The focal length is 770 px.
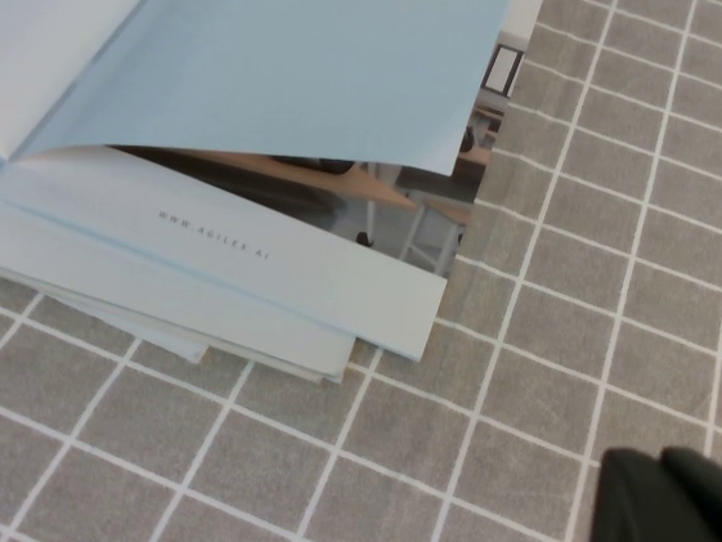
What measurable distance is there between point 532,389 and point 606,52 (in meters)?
0.232

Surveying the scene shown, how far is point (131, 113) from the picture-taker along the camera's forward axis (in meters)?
0.340

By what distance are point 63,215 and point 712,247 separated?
0.309 meters

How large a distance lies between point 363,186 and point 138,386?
0.141 metres

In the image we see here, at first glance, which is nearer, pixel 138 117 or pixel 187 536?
pixel 187 536

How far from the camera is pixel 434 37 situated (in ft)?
1.061

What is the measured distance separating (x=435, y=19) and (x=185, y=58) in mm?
115

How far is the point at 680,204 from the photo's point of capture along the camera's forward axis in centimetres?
40.6

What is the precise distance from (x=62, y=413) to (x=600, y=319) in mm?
236

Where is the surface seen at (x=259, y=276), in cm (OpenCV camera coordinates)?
(-4.4, 0.2, 33.6)

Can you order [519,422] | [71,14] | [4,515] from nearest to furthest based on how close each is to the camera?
[4,515] → [519,422] → [71,14]

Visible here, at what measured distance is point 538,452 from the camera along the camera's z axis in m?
0.318

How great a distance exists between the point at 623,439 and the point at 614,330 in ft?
0.174

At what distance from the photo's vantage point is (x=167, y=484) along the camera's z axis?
28.9cm

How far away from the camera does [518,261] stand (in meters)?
0.371

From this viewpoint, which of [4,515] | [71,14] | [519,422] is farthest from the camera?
[71,14]

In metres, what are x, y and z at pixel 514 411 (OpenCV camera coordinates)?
(0.064, 0.059, 0.327)

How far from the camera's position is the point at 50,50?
37.9cm

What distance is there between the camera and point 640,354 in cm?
35.2

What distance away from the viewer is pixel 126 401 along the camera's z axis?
30.5 centimetres

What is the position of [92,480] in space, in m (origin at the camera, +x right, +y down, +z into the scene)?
(-0.100, 0.078, 0.286)

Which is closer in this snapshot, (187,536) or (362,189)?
(187,536)

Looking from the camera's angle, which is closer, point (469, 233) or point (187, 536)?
point (187, 536)
